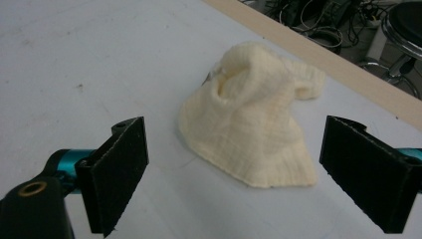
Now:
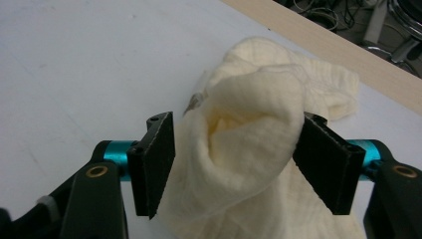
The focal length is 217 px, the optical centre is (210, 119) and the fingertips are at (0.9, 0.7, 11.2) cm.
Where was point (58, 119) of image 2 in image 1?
[119, 88]
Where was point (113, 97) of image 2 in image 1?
[154, 77]
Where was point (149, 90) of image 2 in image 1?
[178, 73]
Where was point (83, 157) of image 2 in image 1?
[135, 111]
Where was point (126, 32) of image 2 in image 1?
[162, 36]
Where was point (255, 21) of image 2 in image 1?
[254, 32]
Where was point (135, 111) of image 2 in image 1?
[169, 85]
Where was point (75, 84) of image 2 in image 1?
[129, 68]
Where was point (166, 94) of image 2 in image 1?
[190, 76]
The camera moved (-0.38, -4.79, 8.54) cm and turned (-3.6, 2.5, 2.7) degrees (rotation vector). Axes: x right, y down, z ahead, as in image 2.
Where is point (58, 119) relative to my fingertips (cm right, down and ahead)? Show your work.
Same point in image 1: (119, 88)
Lens distortion: small
With the camera's turn undone = (119, 88) rotated by (3.6, -2.5, -2.7) degrees = (105, 78)
Disparity in x = 105 - 58 = 47 px
Pixels from centre = 105 - 210 = -105 px
Depth = (focal length · move right - pixels from centre · move ahead) / disparity = (217 · (-0.38) - (-105) · 8.54) / 47 = (-82.46 - (-896.7)) / 47 = 814.24 / 47 = 17.3 cm
Right of the camera ≈ -12.3 cm
Down from the camera ≈ 0.1 cm
From the fingertips = (right, down, depth) - fingertips = (-12.3, 0.1, 17.3) - (0.9, 0.7, 11.2) = (-13.2, -0.6, 6.1) cm
Between the fingers? no
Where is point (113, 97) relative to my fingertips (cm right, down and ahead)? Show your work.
Same point in image 1: (154, 77)
Lens distortion: small
With the camera's turn undone = (154, 77) rotated by (3.6, -2.5, -2.7) degrees = (141, 65)
Disparity in y = 65 - 97 = -32 px
Pixels from centre = 65 - 119 = -54 px
Depth = (focal length · move down - pixels from centre · move ahead) / disparity = (217 · (-4.79) - (-54) · 8.54) / (-32) = (-1039.43 - (-461.16)) / (-32) = -578.27 / (-32) = 18.1 cm
Right of the camera = (x - centre x) · depth / focal length = (113 - 210) · 18.1 / 217 = -8.1 cm
Down from the camera = (y - centre y) · depth / focal length = (97 - 119) · 18.1 / 217 = -1.8 cm
From the fingertips = (right, down, depth) - fingertips = (-8.1, -1.8, 18.1) - (0.9, 0.7, 11.2) = (-9.0, -2.5, 6.9) cm
Between the fingers? no
